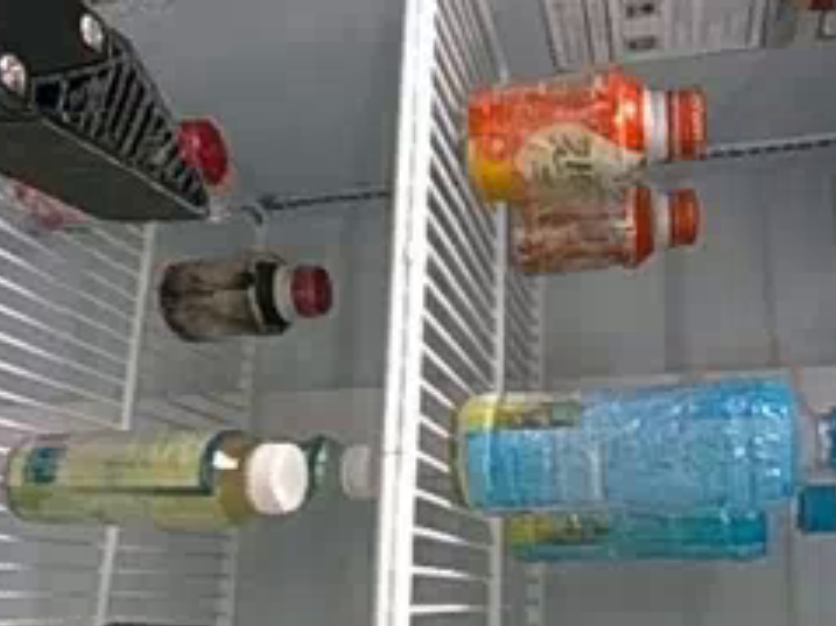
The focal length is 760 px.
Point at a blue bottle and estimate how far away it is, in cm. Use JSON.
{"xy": [694, 449], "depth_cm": 35.5}
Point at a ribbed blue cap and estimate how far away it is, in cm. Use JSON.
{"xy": [820, 505], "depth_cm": 45.8}
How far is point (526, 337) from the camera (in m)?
0.605
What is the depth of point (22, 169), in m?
0.144
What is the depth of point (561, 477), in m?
0.370
